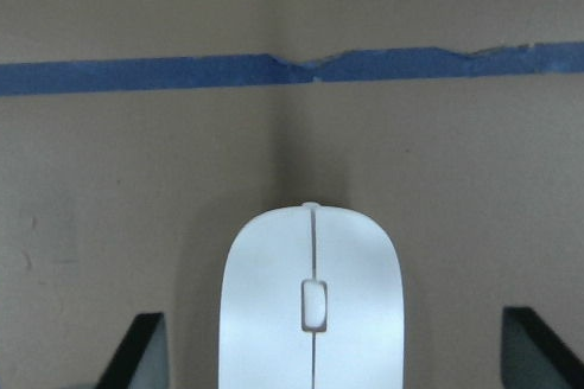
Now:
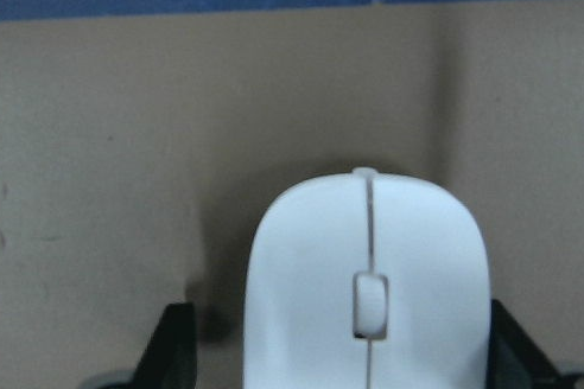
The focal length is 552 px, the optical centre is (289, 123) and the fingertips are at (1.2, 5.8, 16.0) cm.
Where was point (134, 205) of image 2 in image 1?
[135, 234]
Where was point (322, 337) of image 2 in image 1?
[278, 331]
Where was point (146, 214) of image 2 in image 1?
[144, 241]
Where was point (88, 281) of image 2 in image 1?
[95, 296]
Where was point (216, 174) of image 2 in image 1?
[199, 209]
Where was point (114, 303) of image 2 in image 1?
[115, 313]
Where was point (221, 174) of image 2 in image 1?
[202, 209]
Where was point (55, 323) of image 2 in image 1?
[66, 331]
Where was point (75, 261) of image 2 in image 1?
[86, 280]
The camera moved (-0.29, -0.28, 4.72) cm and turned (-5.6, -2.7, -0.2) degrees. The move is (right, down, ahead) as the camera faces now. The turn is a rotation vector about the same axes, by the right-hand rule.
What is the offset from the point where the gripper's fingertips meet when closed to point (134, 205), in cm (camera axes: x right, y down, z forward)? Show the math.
Match in image 1: (135, 234)
Lens distortion: small
Corrected for the turn = (135, 234) rotated by (5.6, 2.7, 0.2) degrees = (164, 177)
Shift in x = 164 - 134 = 30 px
Pixels from centre = 164 - 289 = -125 px
Depth = (focal length * move right - pixels from centre * move ahead) / shift = (552 * (-0.29) - (-125) * 4.72) / 30 = (-160.08 - (-590)) / 30 = 429.92 / 30 = 14.3 cm
Right of the camera = (x - centre x) * depth / focal length = (134 - 289) * 14.3 / 552 = -4.0 cm
Down from the camera = (y - centre y) * depth / focal length = (205 - 123) * 14.3 / 552 = 2.1 cm
From the fingertips = (right, down, depth) - fingertips = (-4.0, 2.1, 14.3) - (1.2, 5.8, 16.0) = (-5.2, -3.7, -1.7) cm
Would the fingertips close on that exact spot? no
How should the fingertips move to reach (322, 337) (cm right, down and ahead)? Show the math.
Match in image 1: (278, 331)
Lens distortion: small
Corrected for the turn = (278, 331) rotated by (5.6, 2.7, 0.2) degrees = (303, 271)
Shift in y = 271 - 337 = -66 px
Pixels from centre = 271 - 123 = 148 px
Depth = (focal length * move down - pixels from centre * move ahead) / shift = (552 * (-0.28) - 148 * 4.72) / (-66) = (-154.56 - 698.56) / (-66) = -853.12 / (-66) = 12.9 cm
Right of the camera = (x - centre x) * depth / focal length = (322 - 289) * 12.9 / 552 = 0.8 cm
Down from the camera = (y - centre y) * depth / focal length = (337 - 123) * 12.9 / 552 = 5.0 cm
From the fingertips = (right, down, depth) - fingertips = (0.8, 5.0, 12.9) - (1.2, 5.8, 16.0) = (-0.4, -0.8, -3.1) cm
Would the fingertips close on that exact spot? maybe
